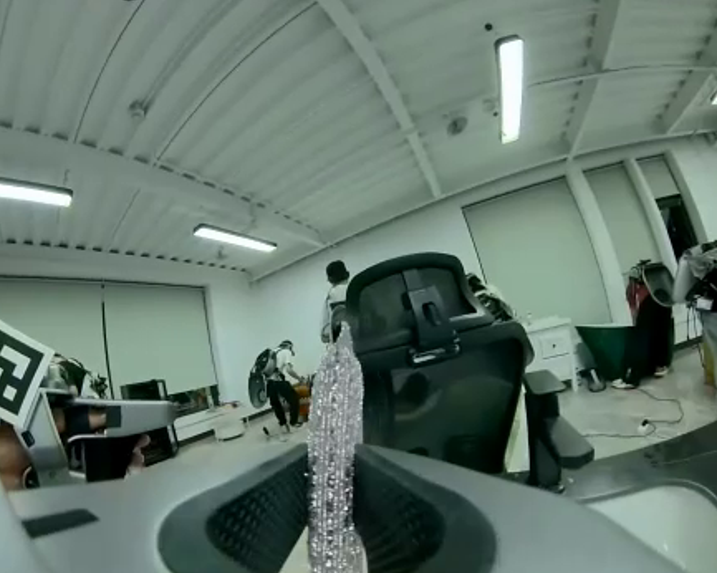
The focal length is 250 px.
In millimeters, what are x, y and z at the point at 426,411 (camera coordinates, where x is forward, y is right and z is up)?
(520, 161, -281)

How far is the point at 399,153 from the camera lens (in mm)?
2662

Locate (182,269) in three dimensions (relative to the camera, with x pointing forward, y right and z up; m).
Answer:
(3.662, -2.934, 0.373)

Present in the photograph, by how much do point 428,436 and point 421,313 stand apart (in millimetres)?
318

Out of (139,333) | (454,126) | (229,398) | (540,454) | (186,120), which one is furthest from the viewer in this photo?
(229,398)

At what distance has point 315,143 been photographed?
2.25m

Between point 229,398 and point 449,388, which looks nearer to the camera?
point 449,388

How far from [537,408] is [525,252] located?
137.59 inches

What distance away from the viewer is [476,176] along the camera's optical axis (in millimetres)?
3190

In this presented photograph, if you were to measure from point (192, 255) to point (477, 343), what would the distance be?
437.1 cm

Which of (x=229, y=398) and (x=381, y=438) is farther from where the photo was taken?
(x=229, y=398)

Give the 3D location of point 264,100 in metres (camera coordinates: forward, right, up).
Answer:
(1.640, -0.677, 1.444)

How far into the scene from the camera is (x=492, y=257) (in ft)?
10.67

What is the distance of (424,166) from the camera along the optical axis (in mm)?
2718

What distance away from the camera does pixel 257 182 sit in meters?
2.56

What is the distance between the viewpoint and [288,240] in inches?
161.59

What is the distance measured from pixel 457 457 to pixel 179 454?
12.175ft

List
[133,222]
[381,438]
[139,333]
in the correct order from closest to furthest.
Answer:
[381,438] < [133,222] < [139,333]

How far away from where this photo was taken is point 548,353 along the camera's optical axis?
2385 millimetres

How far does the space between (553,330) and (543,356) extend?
312 mm

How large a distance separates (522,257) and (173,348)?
5341mm

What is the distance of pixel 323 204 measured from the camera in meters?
3.34
